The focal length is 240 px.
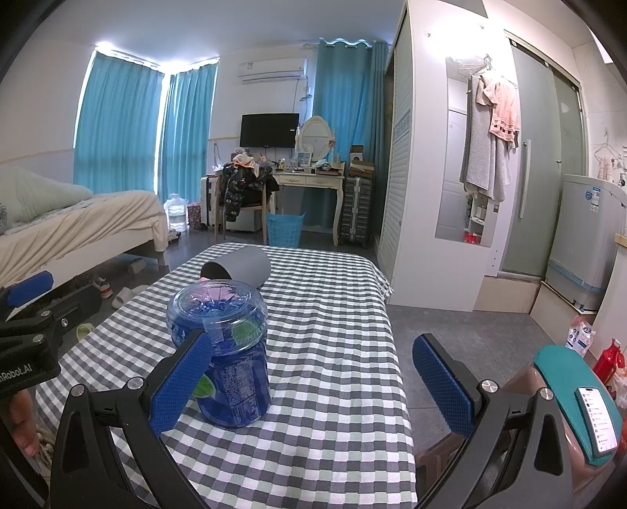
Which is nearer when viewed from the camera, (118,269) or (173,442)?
(173,442)

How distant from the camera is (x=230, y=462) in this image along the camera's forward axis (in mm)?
127

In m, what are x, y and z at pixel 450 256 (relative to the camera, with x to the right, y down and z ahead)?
(0.788, -0.040, 1.235)

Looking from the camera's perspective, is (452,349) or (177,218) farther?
(177,218)

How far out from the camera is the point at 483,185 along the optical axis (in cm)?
99.7

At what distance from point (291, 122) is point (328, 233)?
1413 millimetres

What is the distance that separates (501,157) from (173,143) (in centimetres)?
394.9

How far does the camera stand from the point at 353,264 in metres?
0.53

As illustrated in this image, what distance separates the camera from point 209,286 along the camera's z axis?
6.53 inches

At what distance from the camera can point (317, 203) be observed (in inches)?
108.20

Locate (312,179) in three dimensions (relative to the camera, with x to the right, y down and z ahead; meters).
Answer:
(-0.006, -0.843, 2.335)

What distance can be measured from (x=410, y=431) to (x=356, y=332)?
150 millimetres

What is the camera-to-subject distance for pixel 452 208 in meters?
1.17

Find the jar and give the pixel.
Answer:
(227, 352)

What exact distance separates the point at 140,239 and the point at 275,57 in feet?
8.85

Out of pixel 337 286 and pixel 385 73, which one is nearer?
pixel 337 286

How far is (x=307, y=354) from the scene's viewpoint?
0.831ft

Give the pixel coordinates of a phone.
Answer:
[588, 399]

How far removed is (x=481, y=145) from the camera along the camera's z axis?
0.94m
